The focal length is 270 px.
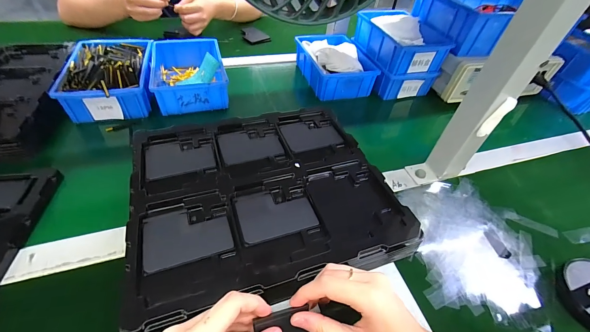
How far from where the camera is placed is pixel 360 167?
0.396 m

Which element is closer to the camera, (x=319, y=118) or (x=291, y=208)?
(x=291, y=208)

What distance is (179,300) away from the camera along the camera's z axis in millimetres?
250

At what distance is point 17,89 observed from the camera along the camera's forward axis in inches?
19.45

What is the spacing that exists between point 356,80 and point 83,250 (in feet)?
1.774

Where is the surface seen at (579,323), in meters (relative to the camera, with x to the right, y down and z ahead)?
(0.330, 0.182, 0.315)

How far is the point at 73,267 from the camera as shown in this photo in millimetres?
308

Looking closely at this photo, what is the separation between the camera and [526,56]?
0.302m

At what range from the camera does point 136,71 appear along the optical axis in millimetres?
500

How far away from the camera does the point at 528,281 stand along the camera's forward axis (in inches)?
13.52

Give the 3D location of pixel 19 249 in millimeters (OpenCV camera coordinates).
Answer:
(-320, 97, 315)

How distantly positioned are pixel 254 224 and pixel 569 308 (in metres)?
0.384

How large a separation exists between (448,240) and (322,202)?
0.186m

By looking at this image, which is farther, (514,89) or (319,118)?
(319,118)

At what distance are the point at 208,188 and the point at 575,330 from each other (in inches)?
18.22

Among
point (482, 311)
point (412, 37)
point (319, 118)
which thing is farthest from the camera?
point (412, 37)

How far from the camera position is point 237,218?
1.054 ft

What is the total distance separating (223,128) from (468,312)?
0.406 m

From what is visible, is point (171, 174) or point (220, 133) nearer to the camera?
point (171, 174)

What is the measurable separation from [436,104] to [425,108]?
0.023 meters

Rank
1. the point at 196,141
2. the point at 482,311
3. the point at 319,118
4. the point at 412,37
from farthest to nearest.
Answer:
the point at 412,37 → the point at 319,118 → the point at 196,141 → the point at 482,311

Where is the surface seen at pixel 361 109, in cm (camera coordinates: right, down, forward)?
(16.1, -13.4, 65.1)

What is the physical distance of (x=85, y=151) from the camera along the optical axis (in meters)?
0.495
